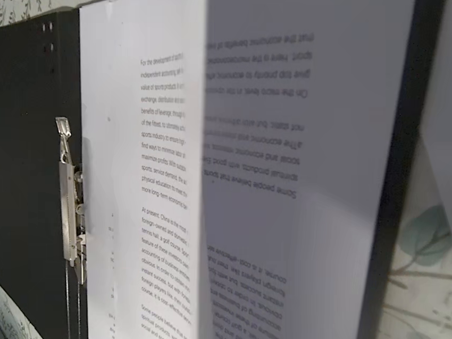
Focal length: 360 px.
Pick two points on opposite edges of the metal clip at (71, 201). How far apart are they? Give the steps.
Real size ≈ 12.2 cm
Opposite edges: (67, 119), (75, 272)
Apparent size = sqrt((75 - 67)^2 + (272 - 119)^2) = 153 px
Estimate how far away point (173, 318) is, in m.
0.220
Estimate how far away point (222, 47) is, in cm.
16.7
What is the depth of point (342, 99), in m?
0.131
